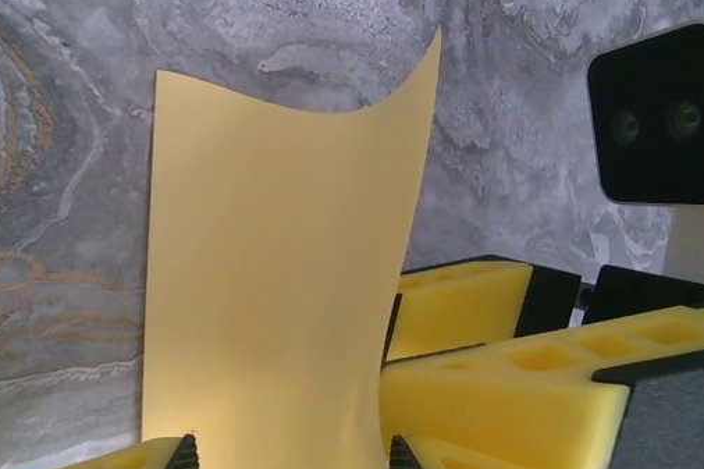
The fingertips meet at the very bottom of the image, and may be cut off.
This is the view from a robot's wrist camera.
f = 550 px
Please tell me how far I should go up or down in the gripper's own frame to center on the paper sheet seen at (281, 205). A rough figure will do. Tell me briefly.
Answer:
Shift 1 inch up.
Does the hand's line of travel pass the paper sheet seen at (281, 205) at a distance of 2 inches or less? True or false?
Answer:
True
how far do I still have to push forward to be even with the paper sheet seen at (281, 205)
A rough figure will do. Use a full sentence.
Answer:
The along-axis distance from the fingertips to the paper sheet seen at (281, 205) works out to 3 inches.
